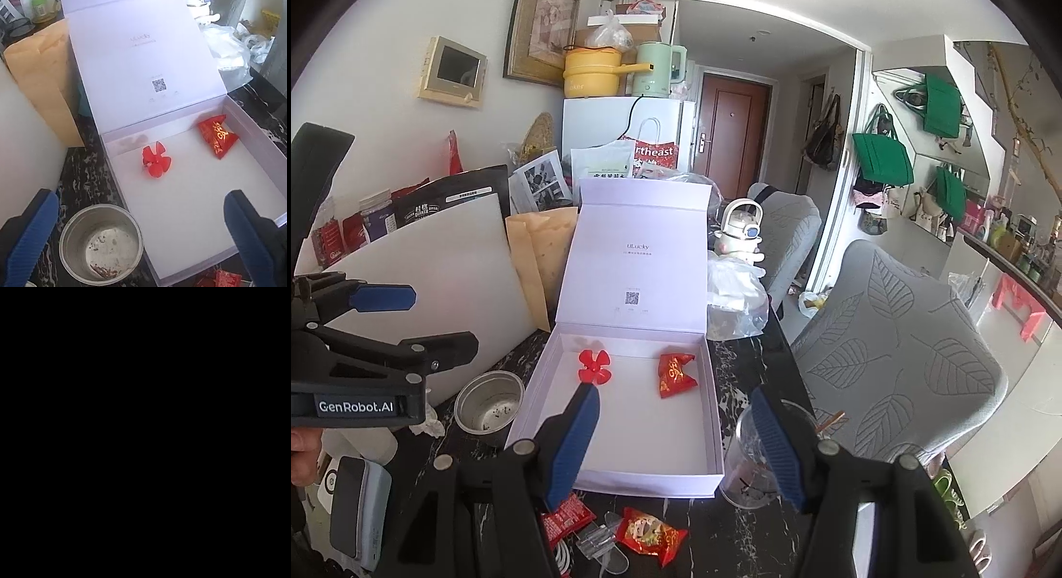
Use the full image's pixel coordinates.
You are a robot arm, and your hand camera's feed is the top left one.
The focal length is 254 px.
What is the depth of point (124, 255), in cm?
29.0
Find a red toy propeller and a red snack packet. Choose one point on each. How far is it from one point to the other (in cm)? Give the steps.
Red toy propeller: at (156, 160), depth ≈ 36.5 cm
Red snack packet: at (217, 136), depth ≈ 38.7 cm
Difference across the image ≈ 10.3 cm
Depth difference = 38.7 - 36.5 = 2.2 cm
Straight-line distance = √(difference across the image² + depth difference²) = √(10.3² + 2.2²) = 10.5 cm
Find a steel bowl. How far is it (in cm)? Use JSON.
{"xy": [102, 243], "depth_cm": 30.4}
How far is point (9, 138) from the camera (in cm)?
29.7
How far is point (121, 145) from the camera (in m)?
0.396
